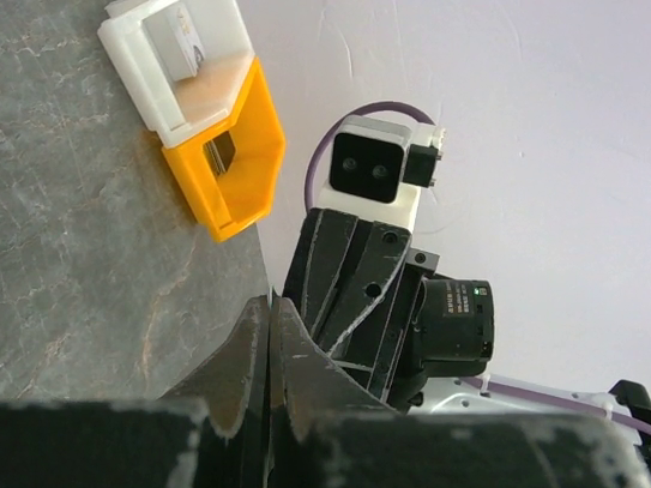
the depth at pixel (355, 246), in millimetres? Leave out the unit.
287
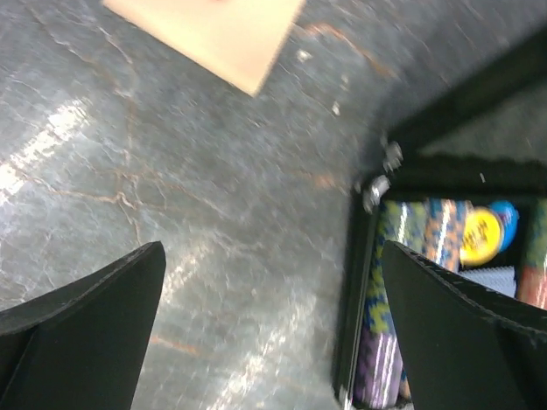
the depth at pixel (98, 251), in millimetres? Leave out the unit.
253
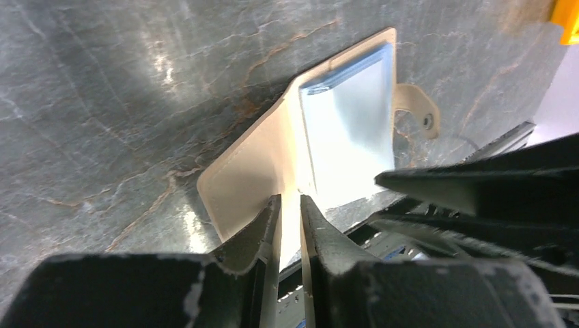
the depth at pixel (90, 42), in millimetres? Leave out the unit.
94
